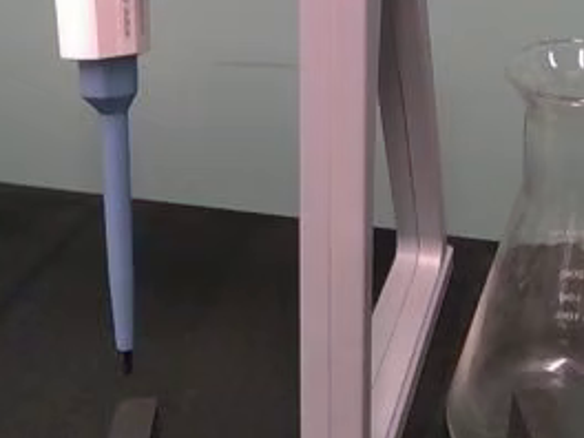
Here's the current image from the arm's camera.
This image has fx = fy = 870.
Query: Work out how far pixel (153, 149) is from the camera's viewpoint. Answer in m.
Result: 0.842
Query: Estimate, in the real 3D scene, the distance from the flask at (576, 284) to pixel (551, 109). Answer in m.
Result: 0.058
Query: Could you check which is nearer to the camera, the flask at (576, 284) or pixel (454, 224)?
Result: flask at (576, 284)
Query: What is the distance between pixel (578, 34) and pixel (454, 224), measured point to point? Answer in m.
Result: 0.199
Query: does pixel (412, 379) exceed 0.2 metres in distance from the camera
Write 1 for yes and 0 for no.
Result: 1
